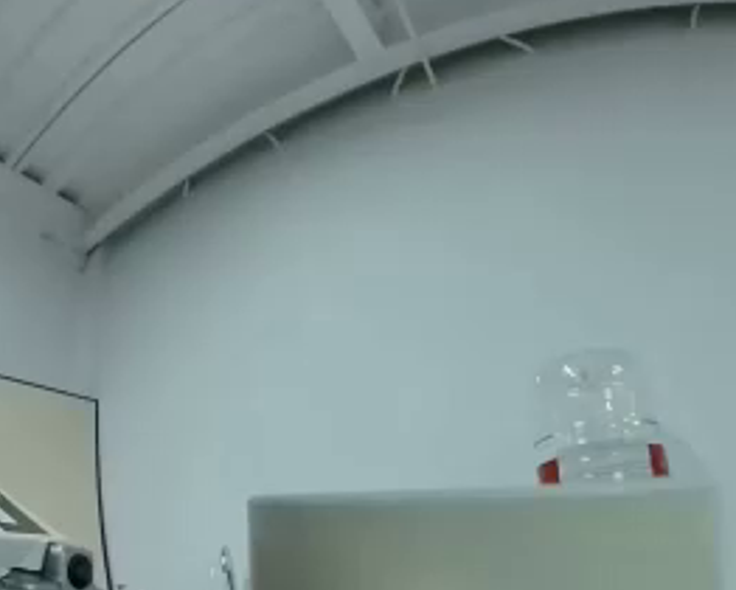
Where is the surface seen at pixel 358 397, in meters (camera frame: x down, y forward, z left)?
(0.288, 1.220, 0.034)

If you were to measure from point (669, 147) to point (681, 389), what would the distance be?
2.600 ft

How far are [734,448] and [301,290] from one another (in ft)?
4.533

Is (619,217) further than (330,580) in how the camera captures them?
Yes

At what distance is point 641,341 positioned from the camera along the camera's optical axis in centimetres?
89.5

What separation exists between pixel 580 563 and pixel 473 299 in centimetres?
116.4

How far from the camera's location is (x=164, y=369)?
1783mm

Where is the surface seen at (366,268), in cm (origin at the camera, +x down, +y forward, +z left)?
(-8.6, 144.0, 0.5)

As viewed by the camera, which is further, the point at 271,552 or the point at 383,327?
the point at 383,327

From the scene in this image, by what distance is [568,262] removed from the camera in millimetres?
1099

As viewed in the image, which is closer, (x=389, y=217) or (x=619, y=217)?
(x=619, y=217)

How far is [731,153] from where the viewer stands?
3.400 ft

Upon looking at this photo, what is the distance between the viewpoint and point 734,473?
636 millimetres

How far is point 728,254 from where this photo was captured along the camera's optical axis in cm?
89.3

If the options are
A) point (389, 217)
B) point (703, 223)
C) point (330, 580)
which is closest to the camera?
point (330, 580)

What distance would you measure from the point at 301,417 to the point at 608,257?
3.279 ft

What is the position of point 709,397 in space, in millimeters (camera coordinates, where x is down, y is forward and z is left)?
(184, 749, -767)

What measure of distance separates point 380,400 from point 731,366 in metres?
0.924

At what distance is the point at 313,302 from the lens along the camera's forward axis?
148.9 cm

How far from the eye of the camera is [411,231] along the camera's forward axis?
142.2cm

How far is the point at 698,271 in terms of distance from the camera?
913 mm

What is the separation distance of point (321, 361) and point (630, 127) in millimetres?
1228

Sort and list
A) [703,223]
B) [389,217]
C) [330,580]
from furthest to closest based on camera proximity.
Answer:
[389,217], [703,223], [330,580]
